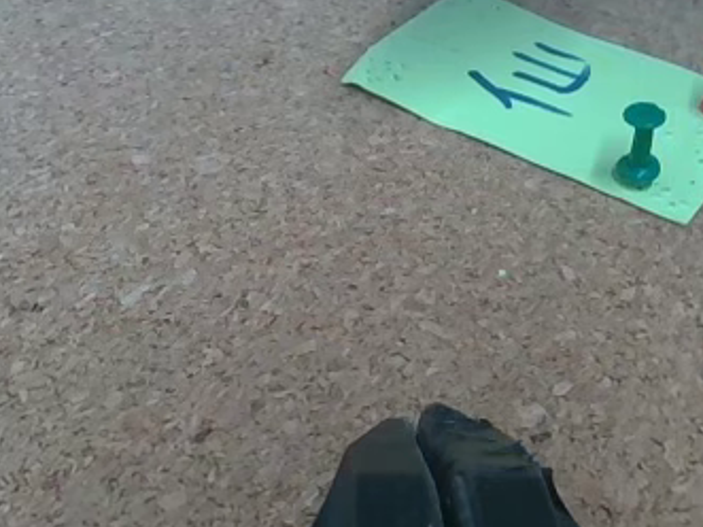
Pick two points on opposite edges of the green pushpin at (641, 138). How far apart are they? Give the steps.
Physical size: about 1.5 cm
Opposite edges: (633, 187), (648, 103)
Apparent size = sqrt((648 - 633)^2 + (187 - 103)^2) = 85 px
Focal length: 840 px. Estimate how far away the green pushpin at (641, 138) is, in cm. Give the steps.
Distance from the camera = focal length * physical size / apparent size = 840 * 1.5 / 85 = 14.8 cm
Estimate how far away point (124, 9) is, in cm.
19.2
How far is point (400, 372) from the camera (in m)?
0.118
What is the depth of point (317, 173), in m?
0.150
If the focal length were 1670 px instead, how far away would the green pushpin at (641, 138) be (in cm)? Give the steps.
Distance from the camera = focal length * physical size / apparent size = 1670 * 1.5 / 85 = 29.5 cm
